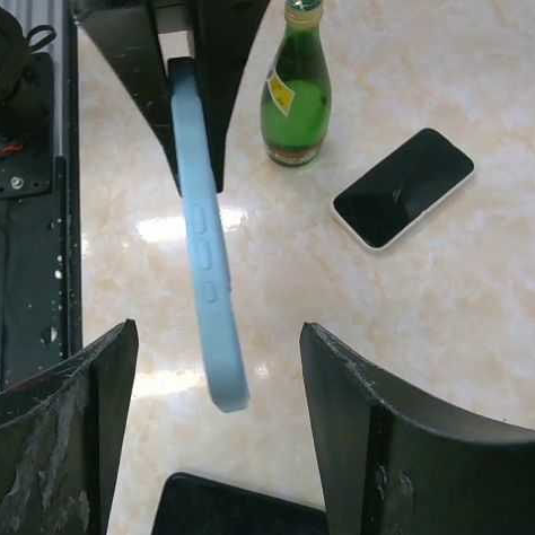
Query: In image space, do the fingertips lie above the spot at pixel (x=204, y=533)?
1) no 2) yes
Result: 2) yes
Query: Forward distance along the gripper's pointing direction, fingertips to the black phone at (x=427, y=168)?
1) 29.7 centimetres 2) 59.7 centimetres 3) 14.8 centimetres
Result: 1) 29.7 centimetres
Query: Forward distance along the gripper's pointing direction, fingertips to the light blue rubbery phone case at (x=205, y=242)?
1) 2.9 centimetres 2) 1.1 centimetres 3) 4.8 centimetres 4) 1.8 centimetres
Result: 1) 2.9 centimetres
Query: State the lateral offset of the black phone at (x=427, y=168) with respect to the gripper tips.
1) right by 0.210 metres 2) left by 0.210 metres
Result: 1) right by 0.210 metres
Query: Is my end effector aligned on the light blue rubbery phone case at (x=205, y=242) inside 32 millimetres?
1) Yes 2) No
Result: 1) Yes
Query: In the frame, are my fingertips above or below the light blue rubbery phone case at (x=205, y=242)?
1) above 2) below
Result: 2) below
